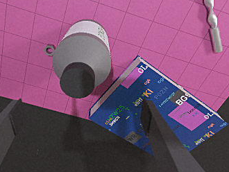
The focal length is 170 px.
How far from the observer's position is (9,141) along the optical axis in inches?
3.93

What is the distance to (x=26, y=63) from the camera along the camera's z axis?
26.9 cm

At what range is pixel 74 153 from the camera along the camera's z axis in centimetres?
38.9

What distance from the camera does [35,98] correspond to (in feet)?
1.007

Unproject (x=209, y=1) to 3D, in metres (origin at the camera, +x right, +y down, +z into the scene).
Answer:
(0.125, -0.113, 0.237)

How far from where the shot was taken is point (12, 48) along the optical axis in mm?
253

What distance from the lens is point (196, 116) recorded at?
31.7 cm

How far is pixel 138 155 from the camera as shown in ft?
1.322

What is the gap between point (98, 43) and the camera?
167 millimetres

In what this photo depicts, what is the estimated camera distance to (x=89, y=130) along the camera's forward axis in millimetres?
356
